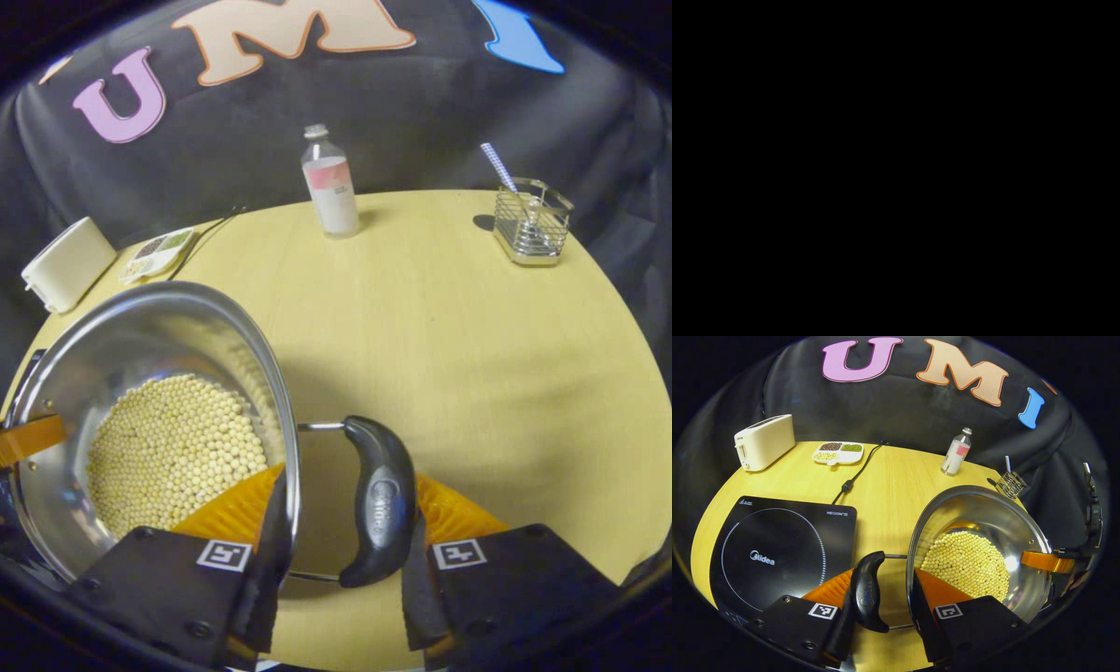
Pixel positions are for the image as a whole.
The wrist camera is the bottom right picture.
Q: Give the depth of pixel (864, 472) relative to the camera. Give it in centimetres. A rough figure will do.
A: about 37cm
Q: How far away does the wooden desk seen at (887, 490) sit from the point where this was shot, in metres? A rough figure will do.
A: about 0.33m
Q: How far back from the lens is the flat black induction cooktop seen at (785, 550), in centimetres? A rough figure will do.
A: about 14cm
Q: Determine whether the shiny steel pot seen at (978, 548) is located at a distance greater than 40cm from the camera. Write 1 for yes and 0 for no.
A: 0
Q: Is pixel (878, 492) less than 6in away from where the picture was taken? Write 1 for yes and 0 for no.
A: 0
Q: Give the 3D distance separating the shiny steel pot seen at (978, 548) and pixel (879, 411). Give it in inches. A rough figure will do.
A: about 22in
